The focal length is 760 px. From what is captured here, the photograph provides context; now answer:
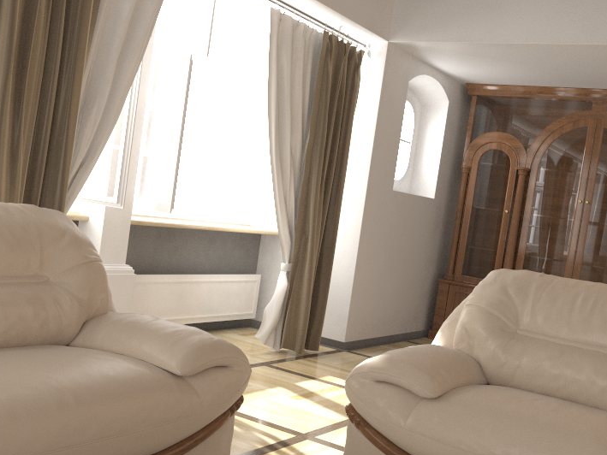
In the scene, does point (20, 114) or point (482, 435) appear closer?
point (482, 435)

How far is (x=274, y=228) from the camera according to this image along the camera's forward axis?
19.8ft

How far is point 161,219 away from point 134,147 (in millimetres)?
855

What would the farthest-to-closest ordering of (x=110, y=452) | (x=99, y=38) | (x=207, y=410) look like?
(x=99, y=38) > (x=207, y=410) > (x=110, y=452)

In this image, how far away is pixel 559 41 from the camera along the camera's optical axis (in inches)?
192

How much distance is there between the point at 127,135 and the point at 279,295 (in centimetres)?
161

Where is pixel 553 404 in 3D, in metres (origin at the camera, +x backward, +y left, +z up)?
(-2.58, -0.87, -0.61)

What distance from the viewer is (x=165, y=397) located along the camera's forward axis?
2321 mm

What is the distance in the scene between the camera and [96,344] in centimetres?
262

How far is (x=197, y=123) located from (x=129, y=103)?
1407 mm

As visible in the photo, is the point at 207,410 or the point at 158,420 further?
the point at 207,410

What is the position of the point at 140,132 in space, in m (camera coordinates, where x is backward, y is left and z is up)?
(-4.43, 0.93, 0.54)

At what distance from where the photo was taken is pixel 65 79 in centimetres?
346

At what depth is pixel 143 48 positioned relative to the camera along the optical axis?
387cm

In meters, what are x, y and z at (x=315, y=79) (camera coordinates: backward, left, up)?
(-5.19, -0.08, 1.01)

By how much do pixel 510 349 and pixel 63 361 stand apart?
5.38 ft

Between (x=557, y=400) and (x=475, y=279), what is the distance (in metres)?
3.97

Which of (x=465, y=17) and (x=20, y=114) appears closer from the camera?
(x=20, y=114)

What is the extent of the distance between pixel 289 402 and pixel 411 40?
2837 mm

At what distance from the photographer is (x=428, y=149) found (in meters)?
6.66

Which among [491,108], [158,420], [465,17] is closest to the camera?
[158,420]

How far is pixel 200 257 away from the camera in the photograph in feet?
18.2

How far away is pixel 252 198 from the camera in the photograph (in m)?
6.07
